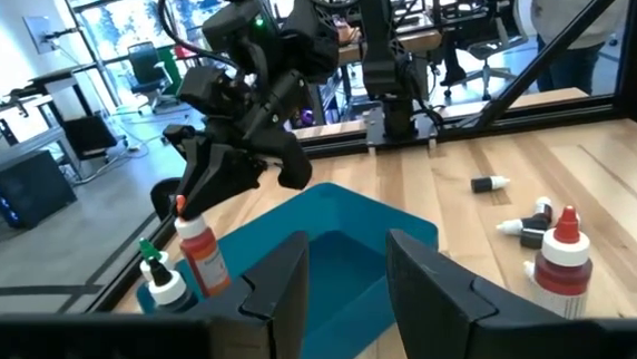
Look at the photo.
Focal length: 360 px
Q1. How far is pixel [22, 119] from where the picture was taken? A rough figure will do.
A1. 325 cm

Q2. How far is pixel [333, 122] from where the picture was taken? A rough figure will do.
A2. 272 cm

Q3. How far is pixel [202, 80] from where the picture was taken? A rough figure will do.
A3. 33 cm

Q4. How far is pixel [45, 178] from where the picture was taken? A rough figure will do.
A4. 293 cm

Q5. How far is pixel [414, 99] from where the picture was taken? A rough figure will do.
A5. 63 cm

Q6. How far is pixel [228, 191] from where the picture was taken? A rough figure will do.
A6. 35 cm

